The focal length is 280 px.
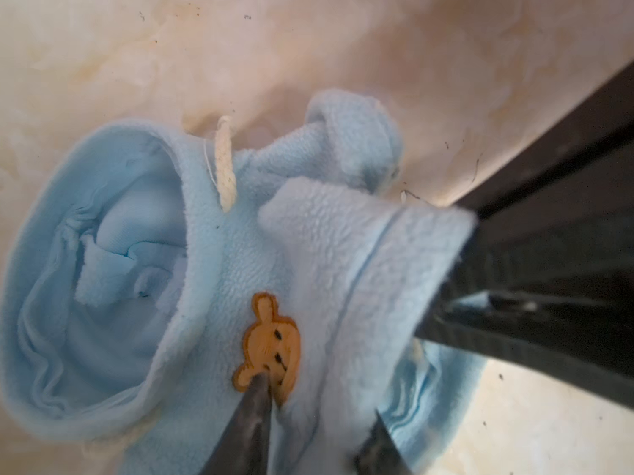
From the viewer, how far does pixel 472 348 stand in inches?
2.81

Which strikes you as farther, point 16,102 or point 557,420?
point 557,420

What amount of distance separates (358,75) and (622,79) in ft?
0.37

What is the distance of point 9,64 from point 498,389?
287 millimetres

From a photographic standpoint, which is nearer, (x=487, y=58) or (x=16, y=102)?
(x=16, y=102)

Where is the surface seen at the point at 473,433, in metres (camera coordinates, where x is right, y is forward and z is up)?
(0.077, 0.148, -0.091)

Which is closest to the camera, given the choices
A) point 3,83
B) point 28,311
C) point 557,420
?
point 28,311

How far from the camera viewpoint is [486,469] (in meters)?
0.15

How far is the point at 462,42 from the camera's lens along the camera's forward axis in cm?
15.6

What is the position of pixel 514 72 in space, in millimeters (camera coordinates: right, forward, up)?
(108, 159, 85)

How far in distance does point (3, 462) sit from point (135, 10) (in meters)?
0.21

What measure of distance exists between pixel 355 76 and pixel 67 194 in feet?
0.47

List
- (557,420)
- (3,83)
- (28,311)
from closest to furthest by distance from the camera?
(28,311)
(3,83)
(557,420)

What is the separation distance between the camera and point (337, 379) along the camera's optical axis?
0.07 meters

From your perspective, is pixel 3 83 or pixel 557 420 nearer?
pixel 3 83

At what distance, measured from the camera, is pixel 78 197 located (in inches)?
4.47

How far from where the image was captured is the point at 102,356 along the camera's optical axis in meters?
0.12

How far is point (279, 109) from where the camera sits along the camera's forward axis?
14.2 cm

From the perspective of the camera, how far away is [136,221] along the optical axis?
0.12 metres

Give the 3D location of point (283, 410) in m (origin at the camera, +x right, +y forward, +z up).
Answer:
(-0.010, 0.087, -0.049)

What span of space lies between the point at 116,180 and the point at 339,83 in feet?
0.38

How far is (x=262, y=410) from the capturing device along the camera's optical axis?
75 millimetres
